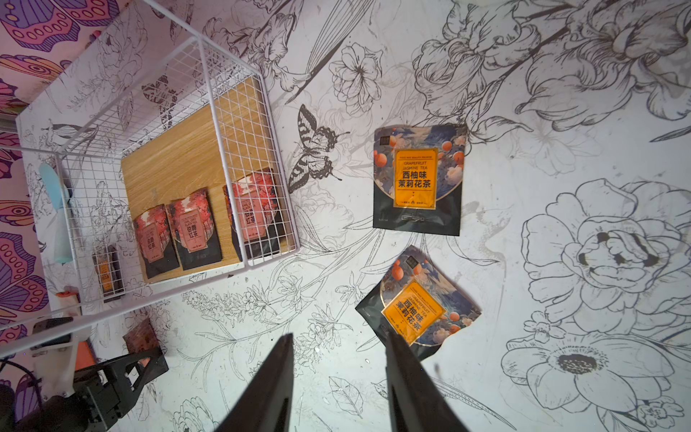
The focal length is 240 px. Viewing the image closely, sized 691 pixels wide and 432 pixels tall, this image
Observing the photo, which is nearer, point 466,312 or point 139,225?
point 466,312

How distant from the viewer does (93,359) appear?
49.3cm

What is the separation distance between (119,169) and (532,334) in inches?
23.46

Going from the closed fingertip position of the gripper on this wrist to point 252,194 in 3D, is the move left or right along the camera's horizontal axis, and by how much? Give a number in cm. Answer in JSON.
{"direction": "left", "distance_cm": 10.0}

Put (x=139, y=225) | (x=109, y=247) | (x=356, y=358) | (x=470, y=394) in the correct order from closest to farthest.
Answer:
(x=470, y=394)
(x=356, y=358)
(x=139, y=225)
(x=109, y=247)

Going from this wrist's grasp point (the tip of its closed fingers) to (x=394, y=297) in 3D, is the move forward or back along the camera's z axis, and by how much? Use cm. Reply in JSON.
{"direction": "forward", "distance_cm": 13.8}

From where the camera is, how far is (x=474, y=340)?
0.700 feet

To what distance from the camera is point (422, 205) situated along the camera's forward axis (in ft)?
0.712

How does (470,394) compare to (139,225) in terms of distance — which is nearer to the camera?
(470,394)

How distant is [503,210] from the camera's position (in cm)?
19.8

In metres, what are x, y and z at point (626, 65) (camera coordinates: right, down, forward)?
(0.195, -0.092, 0.164)

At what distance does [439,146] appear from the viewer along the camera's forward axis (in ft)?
0.689

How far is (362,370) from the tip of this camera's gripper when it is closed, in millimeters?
197

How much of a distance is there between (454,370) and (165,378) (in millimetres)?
450

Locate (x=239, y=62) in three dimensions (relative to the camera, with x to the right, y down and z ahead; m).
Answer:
(-0.104, -0.145, 0.253)

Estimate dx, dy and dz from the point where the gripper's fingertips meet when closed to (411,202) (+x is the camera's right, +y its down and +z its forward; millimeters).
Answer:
(65, -59, 126)

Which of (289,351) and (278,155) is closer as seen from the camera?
(289,351)

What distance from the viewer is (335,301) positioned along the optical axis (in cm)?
26.6

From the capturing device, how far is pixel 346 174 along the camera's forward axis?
0.822 ft

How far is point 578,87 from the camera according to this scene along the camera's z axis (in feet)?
0.572

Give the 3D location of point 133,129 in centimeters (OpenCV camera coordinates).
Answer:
(-33.1, -12.3, 39.0)

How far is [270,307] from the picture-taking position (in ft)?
0.991

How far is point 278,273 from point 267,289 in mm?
27

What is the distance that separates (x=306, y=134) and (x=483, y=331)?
24.4 centimetres

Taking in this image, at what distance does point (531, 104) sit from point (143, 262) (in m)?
0.515

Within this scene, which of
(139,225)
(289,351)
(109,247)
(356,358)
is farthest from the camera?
(109,247)

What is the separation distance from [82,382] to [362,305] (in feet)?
1.159
